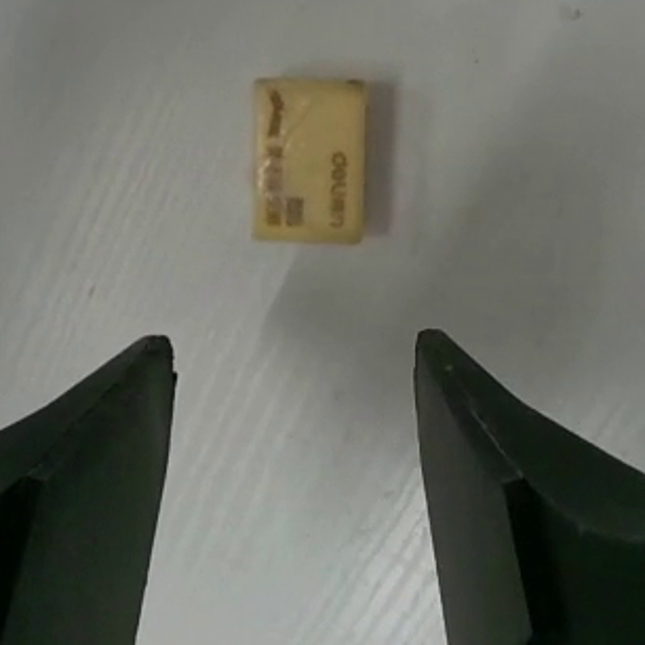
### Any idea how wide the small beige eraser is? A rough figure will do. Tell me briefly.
For the small beige eraser, the width is 22 mm.

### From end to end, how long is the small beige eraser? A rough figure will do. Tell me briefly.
The true length of the small beige eraser, not its pixel size, is 32 mm.

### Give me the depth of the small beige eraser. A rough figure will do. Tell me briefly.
Seen from the camera, the small beige eraser lies at a depth of 165 mm.

